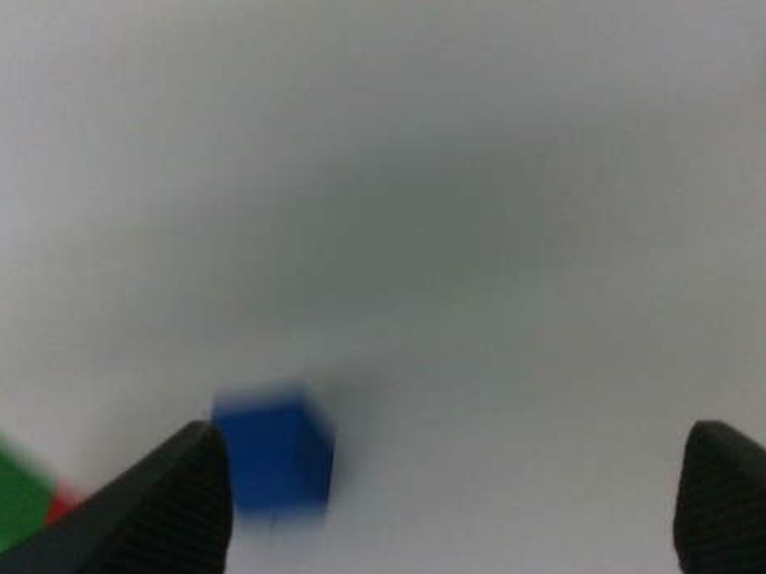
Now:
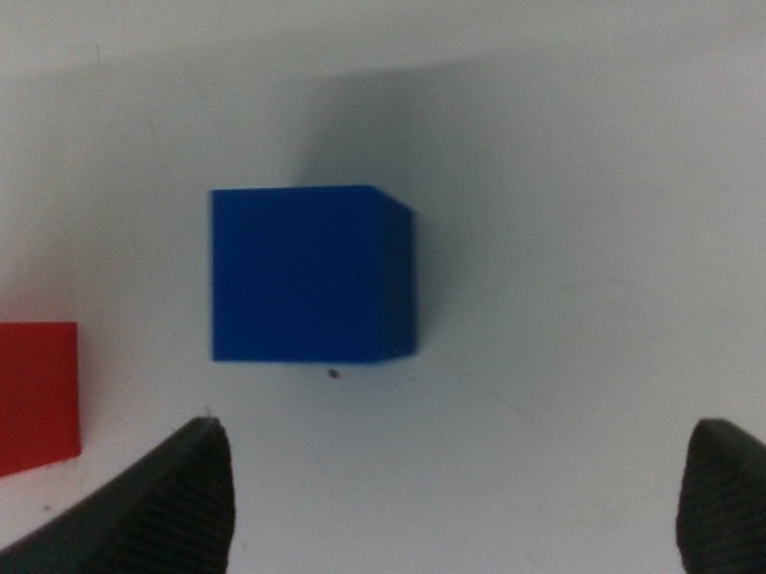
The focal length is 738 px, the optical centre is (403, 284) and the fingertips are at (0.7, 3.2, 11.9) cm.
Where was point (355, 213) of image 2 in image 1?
[290, 423]
